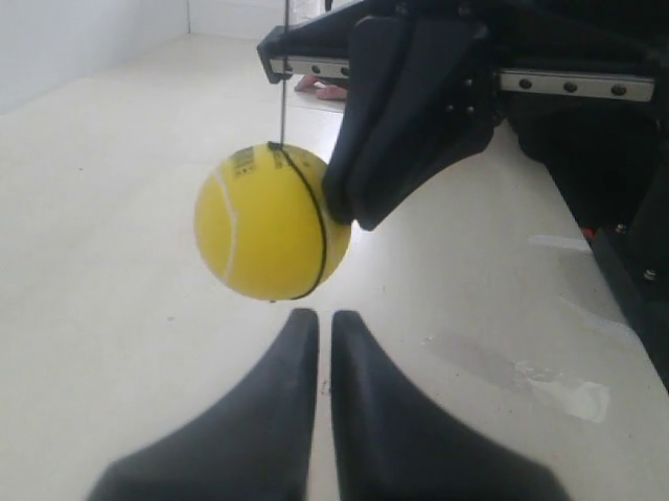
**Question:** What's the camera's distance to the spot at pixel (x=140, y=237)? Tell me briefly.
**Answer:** The spot at pixel (x=140, y=237) sits about 17.8 in away.

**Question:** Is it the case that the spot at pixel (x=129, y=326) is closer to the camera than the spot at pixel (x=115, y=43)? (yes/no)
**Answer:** Yes.

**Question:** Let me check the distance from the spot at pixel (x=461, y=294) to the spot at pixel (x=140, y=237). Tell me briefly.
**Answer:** Around 11.0 in.

